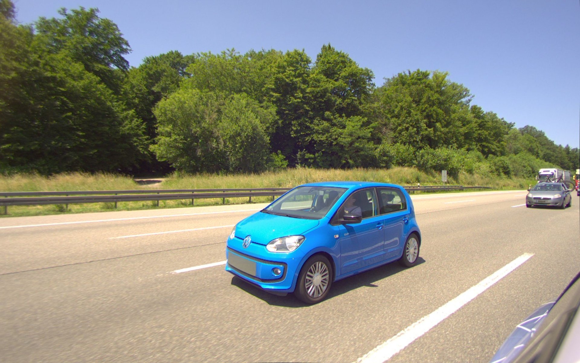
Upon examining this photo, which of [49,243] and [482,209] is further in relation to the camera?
[482,209]

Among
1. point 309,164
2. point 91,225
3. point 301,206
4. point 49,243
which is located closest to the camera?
point 301,206

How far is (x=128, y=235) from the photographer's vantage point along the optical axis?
321 inches

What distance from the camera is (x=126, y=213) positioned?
13.4 m

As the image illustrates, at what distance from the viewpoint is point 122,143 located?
36.2 meters

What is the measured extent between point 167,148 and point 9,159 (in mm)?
12353

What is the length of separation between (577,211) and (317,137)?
1057 inches

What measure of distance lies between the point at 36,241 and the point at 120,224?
9.40 ft

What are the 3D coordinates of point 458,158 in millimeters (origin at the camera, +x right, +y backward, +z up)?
(29429, -51269, 3193)

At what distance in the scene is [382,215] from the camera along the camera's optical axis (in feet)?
15.7

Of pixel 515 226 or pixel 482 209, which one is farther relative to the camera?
pixel 482 209

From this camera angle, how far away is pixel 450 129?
2732 inches

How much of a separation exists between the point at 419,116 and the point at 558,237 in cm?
4810

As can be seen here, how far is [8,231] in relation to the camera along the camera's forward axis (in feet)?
28.3

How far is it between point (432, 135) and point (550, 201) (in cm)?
3824

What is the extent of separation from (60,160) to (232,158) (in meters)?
15.8

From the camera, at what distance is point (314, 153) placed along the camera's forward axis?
4353 cm

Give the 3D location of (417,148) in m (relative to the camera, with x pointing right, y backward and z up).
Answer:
(23.01, -52.52, 4.97)

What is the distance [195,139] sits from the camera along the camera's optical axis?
1290 inches

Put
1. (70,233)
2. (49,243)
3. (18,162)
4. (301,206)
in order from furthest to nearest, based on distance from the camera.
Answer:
(18,162) > (70,233) > (49,243) > (301,206)

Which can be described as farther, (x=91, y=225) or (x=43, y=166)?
(x=43, y=166)

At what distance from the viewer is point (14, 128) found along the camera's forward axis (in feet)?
76.9

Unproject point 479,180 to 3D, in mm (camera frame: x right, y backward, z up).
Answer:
(36013, -55719, -373)
